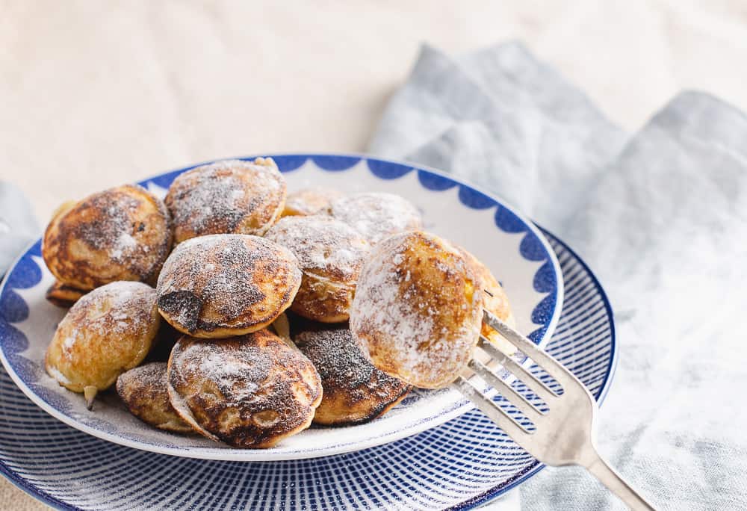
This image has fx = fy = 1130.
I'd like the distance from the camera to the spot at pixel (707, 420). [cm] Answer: It's roughly 43.5 centimetres from the lens.
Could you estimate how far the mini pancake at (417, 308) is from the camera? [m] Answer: Approximately 0.349 metres.
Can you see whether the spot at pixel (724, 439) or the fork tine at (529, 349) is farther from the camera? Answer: The spot at pixel (724, 439) is more distant.
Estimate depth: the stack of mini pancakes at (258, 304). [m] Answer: 0.374 metres or so.
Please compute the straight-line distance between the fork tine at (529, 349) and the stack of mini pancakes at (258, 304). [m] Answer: Approximately 0.091 metres.
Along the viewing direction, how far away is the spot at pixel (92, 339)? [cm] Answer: 39.5 centimetres, roughly.
